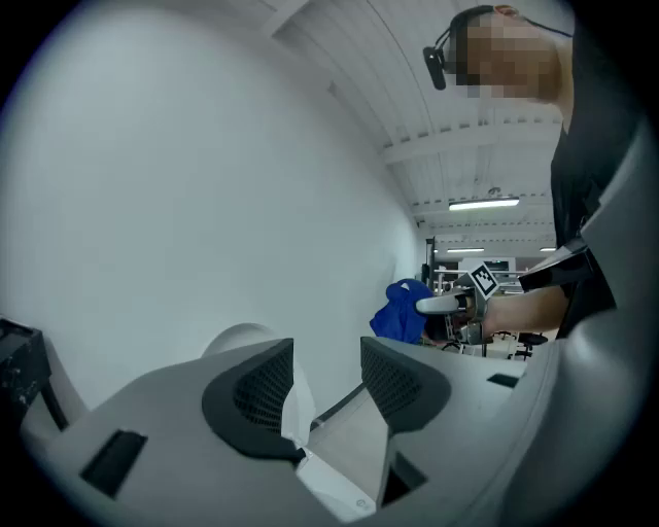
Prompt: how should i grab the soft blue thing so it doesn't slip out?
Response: pinch a thick fold firmly

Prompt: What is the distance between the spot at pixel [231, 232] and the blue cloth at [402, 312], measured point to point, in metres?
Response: approximately 0.564 m

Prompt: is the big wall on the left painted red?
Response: no, it's white

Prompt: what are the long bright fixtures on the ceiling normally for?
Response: they're used to light up the room.

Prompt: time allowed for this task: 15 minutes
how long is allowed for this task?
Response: you've got 15 minutes for this task.

